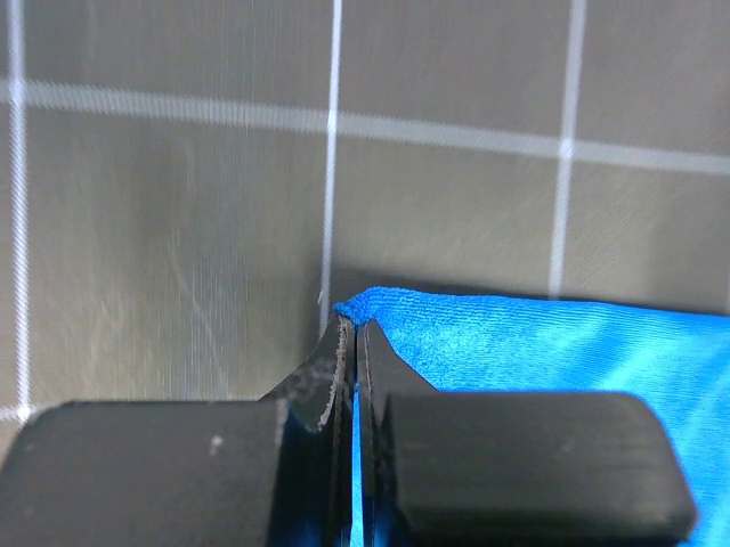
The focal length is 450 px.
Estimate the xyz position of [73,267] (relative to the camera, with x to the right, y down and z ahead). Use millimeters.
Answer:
(-103, -3, 156)

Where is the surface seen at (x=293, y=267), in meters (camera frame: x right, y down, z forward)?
(-0.028, -0.003, 0.174)

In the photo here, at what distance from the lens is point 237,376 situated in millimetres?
173

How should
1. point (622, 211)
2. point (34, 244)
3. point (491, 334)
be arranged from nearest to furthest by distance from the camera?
point (34, 244)
point (491, 334)
point (622, 211)

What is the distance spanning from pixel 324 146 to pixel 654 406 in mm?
195

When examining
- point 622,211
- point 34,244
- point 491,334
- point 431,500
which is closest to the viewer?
point 431,500

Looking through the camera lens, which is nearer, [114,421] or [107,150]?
[114,421]

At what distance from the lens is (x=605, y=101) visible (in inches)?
7.92

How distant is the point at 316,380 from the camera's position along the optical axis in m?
0.093

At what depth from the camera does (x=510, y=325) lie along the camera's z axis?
0.190 metres

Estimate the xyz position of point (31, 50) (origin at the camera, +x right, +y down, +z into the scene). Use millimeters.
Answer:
(-111, -75, 147)

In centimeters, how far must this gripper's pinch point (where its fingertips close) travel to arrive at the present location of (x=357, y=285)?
3.5

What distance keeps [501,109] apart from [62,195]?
172 millimetres

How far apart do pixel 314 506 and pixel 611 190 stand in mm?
203

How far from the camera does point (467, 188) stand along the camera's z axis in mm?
189

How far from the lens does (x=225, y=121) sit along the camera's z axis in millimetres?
163

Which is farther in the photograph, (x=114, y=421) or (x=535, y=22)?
(x=535, y=22)

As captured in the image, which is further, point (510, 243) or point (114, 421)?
point (510, 243)

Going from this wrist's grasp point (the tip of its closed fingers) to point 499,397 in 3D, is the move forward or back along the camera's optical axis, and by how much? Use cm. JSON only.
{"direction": "back", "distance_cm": 11.4}

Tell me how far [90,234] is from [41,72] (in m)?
0.055

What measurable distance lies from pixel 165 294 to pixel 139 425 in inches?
5.61

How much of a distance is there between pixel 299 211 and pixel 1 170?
100 millimetres

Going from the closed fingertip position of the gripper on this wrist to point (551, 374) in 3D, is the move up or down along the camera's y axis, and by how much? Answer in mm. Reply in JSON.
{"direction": "down", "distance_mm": 25}

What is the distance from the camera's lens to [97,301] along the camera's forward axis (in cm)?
15.8

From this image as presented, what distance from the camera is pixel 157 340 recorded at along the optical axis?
164 millimetres

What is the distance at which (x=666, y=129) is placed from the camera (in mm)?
211

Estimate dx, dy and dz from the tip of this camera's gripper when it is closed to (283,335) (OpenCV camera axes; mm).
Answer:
(-29, 5, 26)
